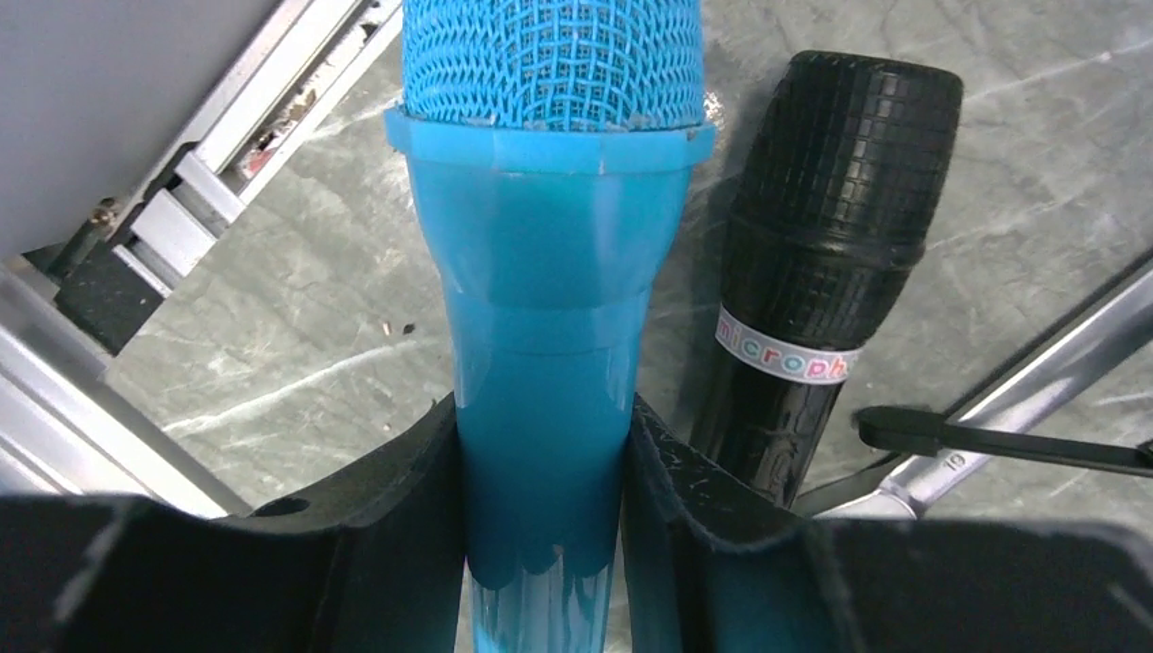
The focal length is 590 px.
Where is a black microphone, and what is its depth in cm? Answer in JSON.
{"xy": [842, 180], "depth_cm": 12.2}
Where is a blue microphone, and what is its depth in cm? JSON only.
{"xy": [549, 132], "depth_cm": 7.1}
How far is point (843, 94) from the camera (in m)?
0.118
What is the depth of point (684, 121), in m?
0.082
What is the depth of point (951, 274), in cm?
16.5
